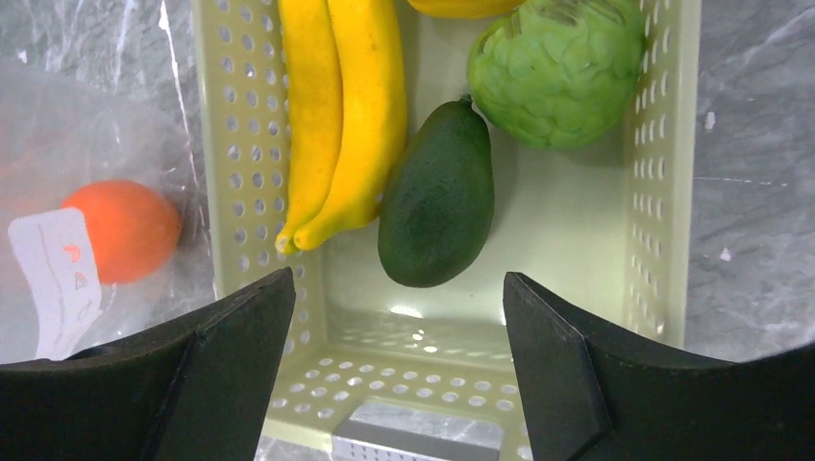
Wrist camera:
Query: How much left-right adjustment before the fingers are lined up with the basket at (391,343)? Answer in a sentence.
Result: For the fingers to line up with the basket, the hand should shift 10 millimeters to the left.
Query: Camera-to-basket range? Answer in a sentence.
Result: The z-distance from the camera to the basket is 278 millimeters.
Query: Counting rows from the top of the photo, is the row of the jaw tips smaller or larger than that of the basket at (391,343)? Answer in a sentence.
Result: The row number is smaller for the jaw tips.
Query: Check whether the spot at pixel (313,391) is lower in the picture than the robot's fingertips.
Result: Yes.
